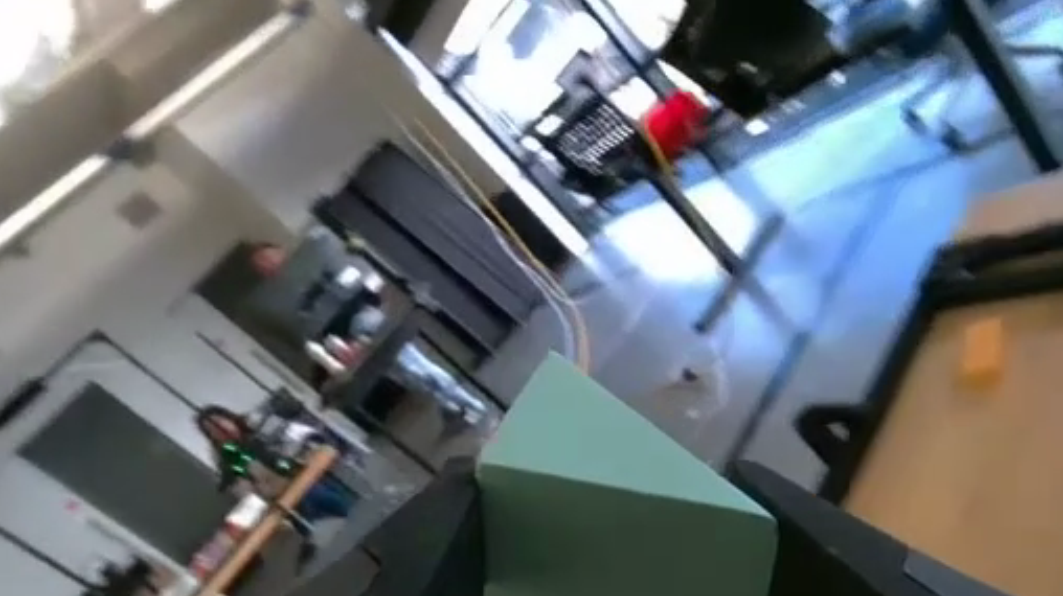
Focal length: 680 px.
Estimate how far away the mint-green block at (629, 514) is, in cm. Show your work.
Actual size ≈ 4.0 cm
Endpoints: (477, 475), (773, 551)
Size in the image = √((773 - 477)² + (551 - 475)²) = 306 px
Distance = focal length · actual size / size in the image = 680 · 4.0 / 306 = 8.9 cm
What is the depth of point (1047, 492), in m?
0.458
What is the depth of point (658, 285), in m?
3.023
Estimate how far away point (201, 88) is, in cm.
249.6
